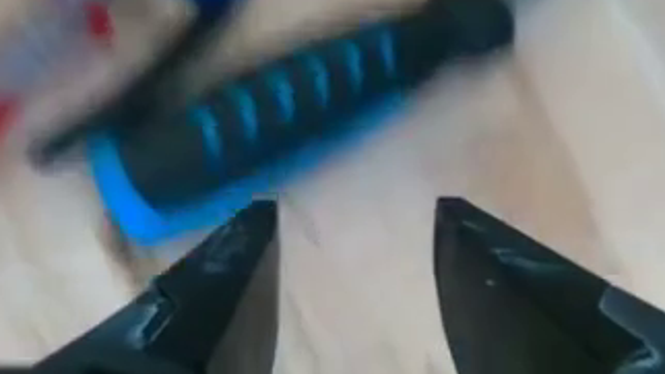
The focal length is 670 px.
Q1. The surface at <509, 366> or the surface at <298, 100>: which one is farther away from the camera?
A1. The surface at <298, 100> is the more distant one.

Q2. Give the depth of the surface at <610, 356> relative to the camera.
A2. About 65mm from the camera.

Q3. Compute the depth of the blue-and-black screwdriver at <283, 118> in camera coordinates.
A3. Maybe 165mm.

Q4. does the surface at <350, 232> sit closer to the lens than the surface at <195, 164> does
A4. no

